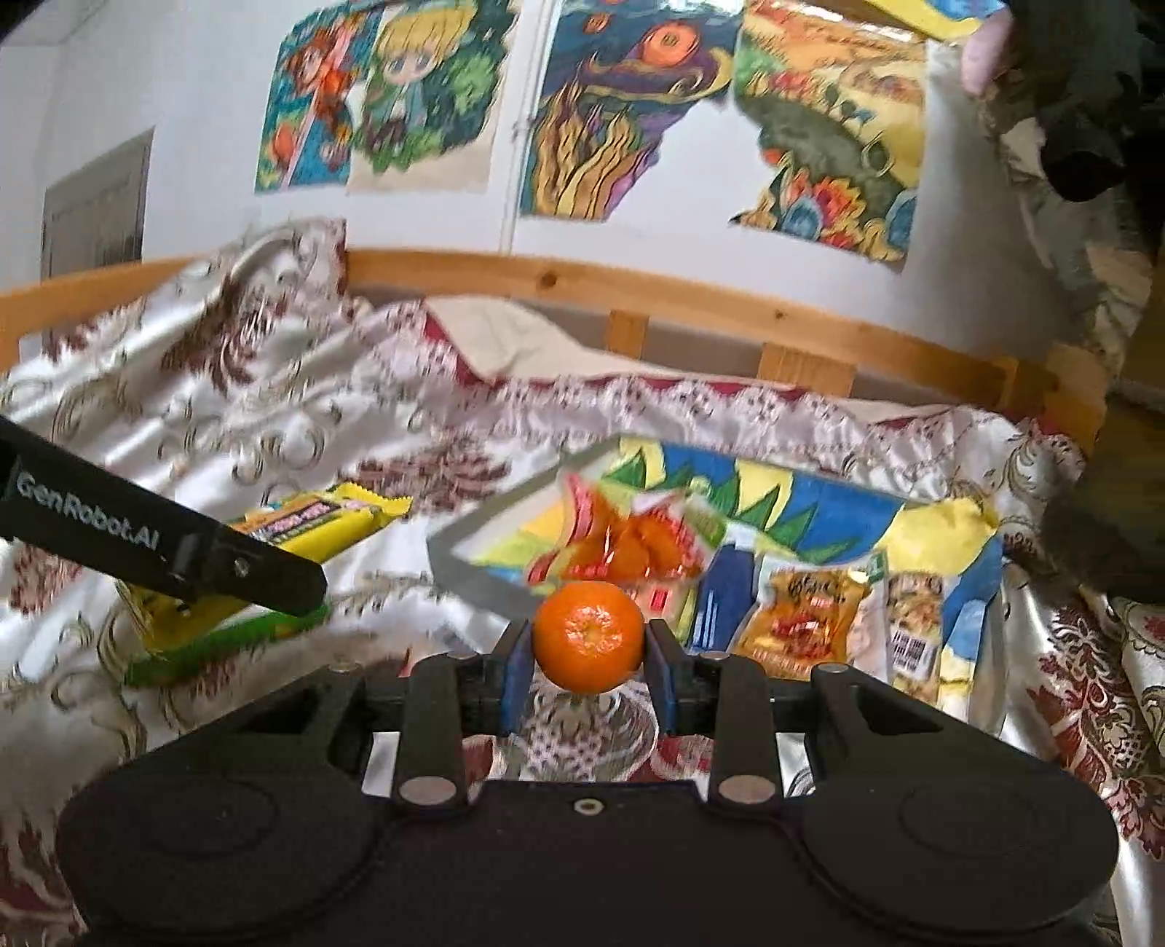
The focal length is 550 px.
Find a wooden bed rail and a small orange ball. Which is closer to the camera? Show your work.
Wooden bed rail: pixel (819, 350), depth ≈ 59.9 cm
Small orange ball: pixel (588, 626), depth ≈ 13.9 cm
Comparison: 13.9 < 59.9
Closer: small orange ball
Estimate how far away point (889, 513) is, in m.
0.40
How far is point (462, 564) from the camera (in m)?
0.34
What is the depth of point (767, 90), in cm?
53.6
